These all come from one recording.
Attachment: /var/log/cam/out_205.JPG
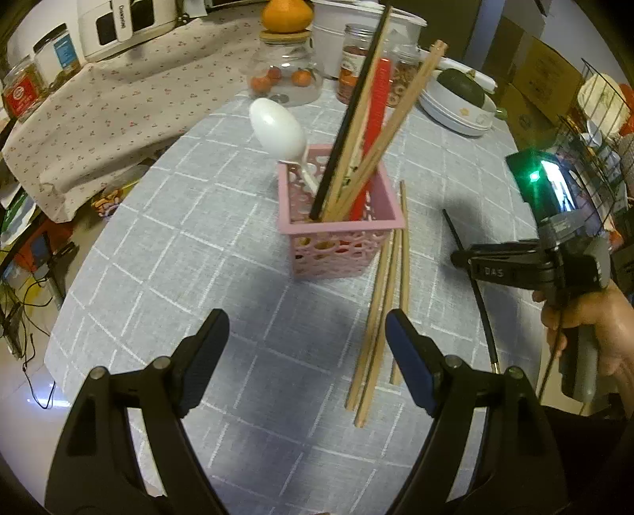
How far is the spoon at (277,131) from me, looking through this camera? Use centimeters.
Around 14.0 centimeters

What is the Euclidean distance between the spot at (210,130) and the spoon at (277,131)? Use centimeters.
Around 25.0 centimeters

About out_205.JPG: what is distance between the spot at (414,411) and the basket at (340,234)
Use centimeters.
Around 17.8 centimeters

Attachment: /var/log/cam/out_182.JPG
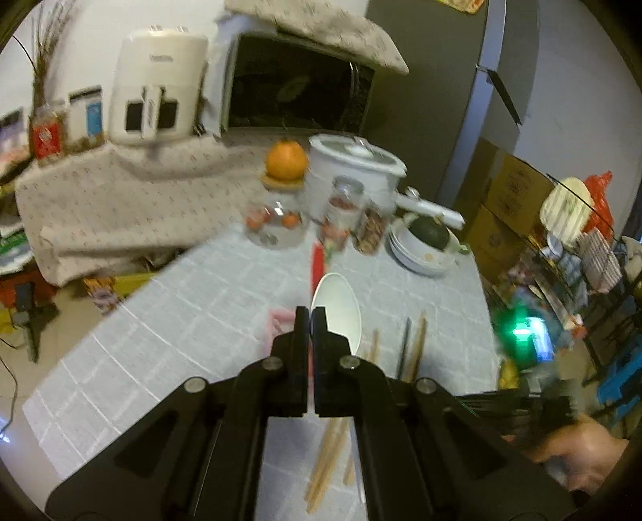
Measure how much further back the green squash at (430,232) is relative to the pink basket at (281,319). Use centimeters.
Around 22.3 centimeters

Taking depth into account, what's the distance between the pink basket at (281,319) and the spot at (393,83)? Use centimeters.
Around 92.4 centimeters

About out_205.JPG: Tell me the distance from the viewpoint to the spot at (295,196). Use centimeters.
Around 19.2 centimeters

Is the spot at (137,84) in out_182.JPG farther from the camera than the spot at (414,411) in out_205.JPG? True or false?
True

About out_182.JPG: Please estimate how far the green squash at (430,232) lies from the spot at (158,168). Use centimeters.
Around 62.1 centimeters

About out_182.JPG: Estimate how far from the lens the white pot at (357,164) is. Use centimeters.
Around 45.1 centimeters

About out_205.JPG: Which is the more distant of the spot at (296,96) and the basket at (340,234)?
The spot at (296,96)

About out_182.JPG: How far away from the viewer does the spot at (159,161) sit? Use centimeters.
Around 46.6 centimeters

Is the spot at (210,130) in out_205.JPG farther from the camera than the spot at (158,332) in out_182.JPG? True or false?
True

